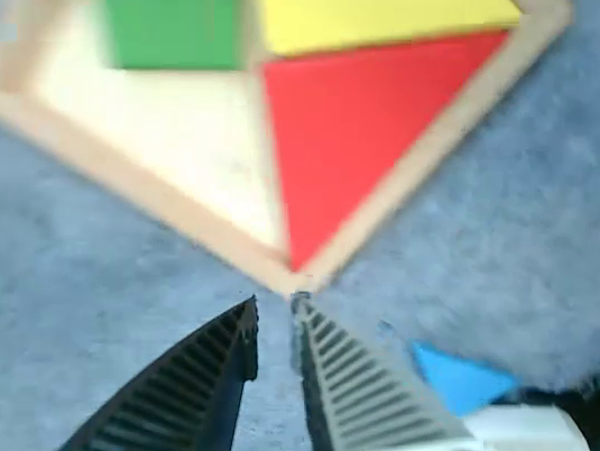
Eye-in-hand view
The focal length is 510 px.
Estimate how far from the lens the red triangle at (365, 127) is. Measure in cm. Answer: 14.8 centimeters
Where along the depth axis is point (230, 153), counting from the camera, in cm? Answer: 15.8 centimeters
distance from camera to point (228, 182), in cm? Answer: 16.2 centimeters
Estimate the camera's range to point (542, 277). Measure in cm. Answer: 18.3 centimeters
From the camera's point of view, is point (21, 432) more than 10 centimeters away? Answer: Yep
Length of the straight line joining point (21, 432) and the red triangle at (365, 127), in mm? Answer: 194 millimeters
